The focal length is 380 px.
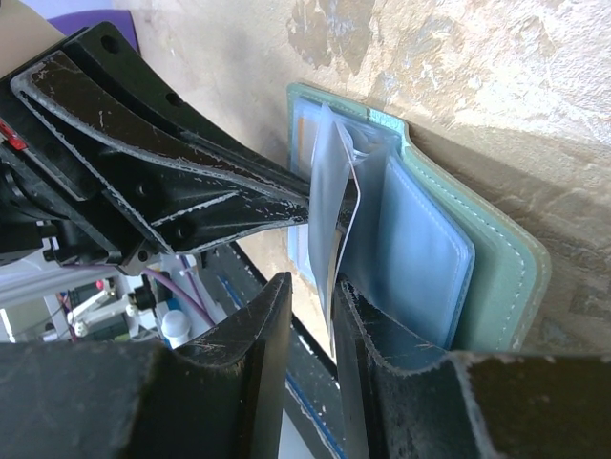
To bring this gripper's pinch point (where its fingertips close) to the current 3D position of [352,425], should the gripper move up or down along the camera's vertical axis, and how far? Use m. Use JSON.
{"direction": "down", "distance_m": 0.029}

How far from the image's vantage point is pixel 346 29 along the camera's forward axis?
0.475ft

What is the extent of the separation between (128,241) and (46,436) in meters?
0.172

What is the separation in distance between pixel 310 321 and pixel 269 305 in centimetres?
15.6

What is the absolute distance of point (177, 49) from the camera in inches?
13.10

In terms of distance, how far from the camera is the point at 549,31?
0.288 feet

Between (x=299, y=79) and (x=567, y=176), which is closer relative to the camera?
(x=567, y=176)

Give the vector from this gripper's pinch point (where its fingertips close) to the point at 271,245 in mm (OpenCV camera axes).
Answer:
(-29, -11, 125)

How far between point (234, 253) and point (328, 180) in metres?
0.226

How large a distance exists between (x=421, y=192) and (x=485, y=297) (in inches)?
1.42

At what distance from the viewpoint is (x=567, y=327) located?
0.104m

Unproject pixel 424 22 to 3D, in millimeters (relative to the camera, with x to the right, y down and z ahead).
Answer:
(34, -66, 115)

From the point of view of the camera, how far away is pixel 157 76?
16.8 cm

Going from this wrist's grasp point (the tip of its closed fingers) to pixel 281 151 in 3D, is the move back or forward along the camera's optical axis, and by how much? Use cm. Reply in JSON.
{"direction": "forward", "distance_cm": 7.1}

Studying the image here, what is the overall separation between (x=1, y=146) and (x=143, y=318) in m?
1.705

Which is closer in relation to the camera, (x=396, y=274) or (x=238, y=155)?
(x=396, y=274)

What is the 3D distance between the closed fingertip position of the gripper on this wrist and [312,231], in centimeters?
2.5

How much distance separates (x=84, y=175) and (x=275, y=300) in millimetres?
108

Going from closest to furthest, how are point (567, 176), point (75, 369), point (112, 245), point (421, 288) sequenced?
point (75, 369), point (567, 176), point (421, 288), point (112, 245)

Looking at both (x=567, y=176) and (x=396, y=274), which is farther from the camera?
(x=396, y=274)

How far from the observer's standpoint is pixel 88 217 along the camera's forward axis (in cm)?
17.0

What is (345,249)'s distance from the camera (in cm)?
14.7

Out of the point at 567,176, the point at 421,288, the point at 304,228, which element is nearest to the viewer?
the point at 567,176

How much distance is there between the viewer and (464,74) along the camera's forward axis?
0.109m

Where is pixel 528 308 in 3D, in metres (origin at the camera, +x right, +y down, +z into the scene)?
(0.057, 0.019, 0.099)

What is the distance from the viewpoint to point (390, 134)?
134mm

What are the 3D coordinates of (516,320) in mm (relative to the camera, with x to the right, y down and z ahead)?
(54, 23, 99)
